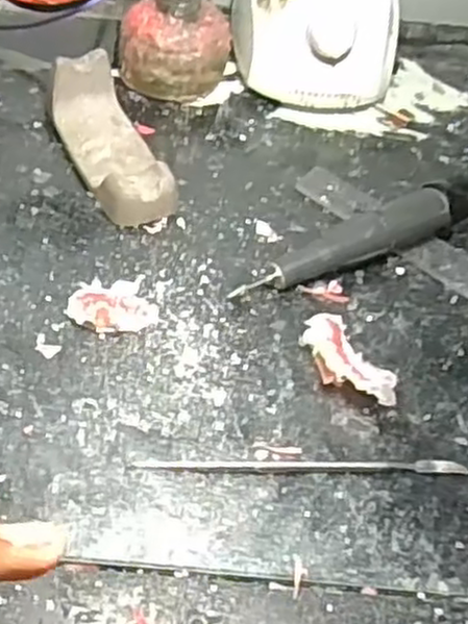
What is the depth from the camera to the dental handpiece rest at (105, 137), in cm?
49.1
